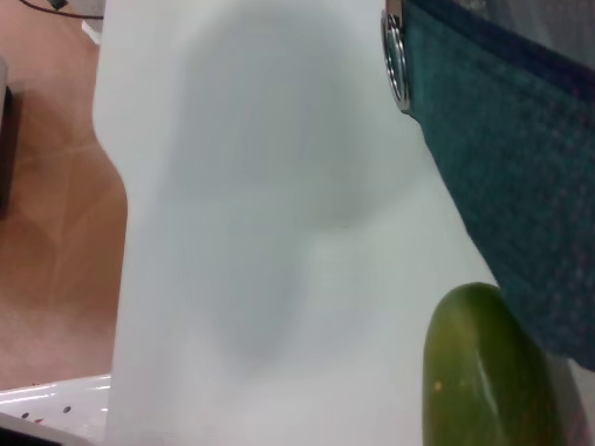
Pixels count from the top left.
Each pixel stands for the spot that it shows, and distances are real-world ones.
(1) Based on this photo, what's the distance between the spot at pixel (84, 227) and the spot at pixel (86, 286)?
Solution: 0.13 m
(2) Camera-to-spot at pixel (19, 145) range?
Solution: 1.64 m
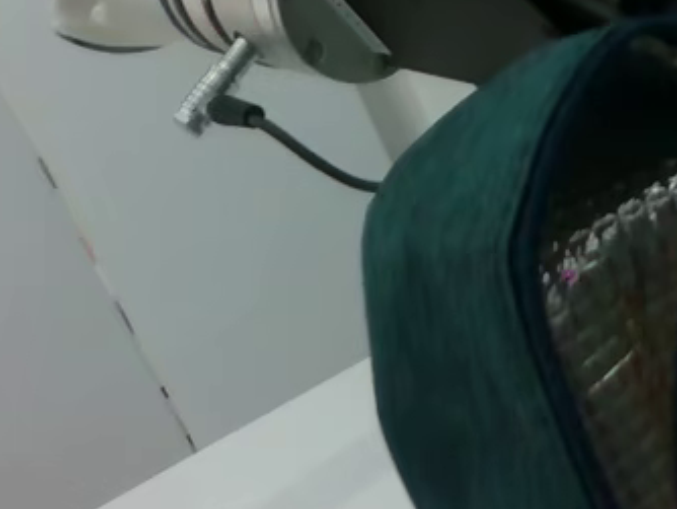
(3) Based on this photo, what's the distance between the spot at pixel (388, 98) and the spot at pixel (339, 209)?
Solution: 0.15 m
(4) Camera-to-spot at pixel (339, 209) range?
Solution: 1.41 m
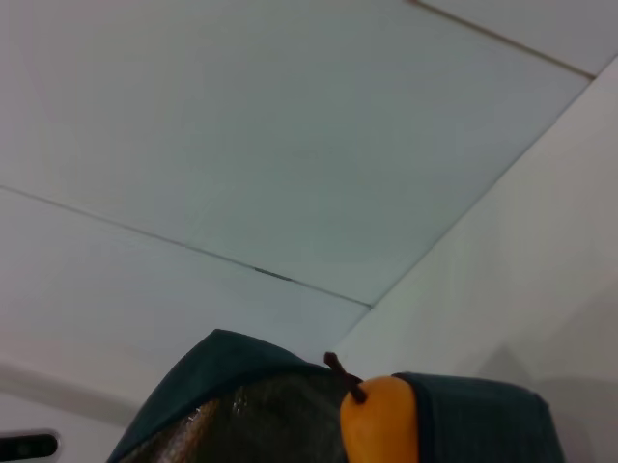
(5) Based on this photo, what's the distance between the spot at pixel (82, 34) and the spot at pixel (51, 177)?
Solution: 0.19 m
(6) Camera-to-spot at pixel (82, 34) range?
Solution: 0.43 m
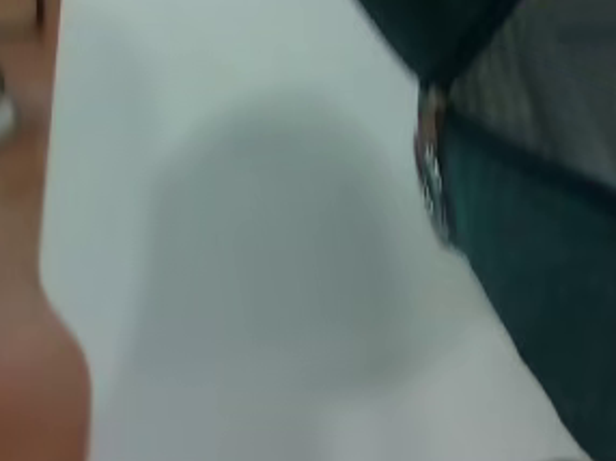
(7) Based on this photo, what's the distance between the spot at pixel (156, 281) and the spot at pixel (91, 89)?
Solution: 0.11 m
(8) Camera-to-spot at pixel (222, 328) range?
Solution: 0.45 m
